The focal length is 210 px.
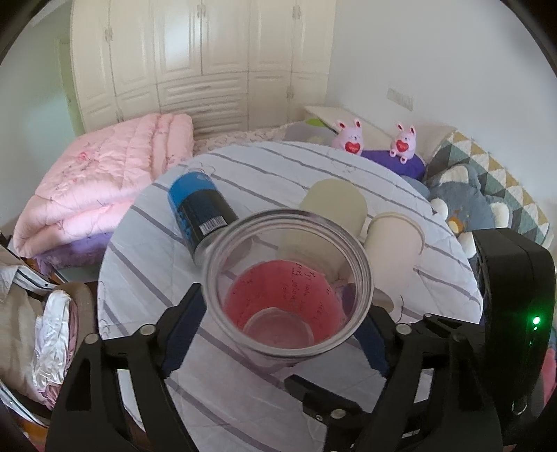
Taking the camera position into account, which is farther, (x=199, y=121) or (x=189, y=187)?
(x=199, y=121)

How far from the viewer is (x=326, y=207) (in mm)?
207

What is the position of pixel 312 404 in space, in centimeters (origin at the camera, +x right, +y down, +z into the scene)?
(2.1, 9.7, 8.7)

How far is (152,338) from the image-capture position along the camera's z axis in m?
0.07

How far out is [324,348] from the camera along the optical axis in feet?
0.22

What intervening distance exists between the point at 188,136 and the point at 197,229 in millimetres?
1070

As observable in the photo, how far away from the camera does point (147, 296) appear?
193 mm

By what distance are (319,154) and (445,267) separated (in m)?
0.32

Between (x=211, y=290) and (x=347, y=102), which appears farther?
(x=347, y=102)

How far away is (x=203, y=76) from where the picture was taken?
4.528 ft

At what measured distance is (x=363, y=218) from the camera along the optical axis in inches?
8.75

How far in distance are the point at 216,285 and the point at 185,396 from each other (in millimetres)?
140

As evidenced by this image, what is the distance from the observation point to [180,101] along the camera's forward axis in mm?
1460

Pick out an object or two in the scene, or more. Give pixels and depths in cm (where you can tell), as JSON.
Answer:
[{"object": "blue-black can", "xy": [202, 212], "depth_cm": 20.2}, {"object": "striped cloth", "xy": [313, 174], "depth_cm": 36.3}, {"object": "pink quilt", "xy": [94, 187], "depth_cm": 56.8}, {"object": "clear plastic cup", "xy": [289, 285]}]

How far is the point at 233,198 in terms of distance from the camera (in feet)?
1.00

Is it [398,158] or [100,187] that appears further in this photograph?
[398,158]

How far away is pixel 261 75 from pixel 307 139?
0.96 metres

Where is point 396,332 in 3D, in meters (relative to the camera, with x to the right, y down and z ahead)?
(0.049, 0.041, 0.068)
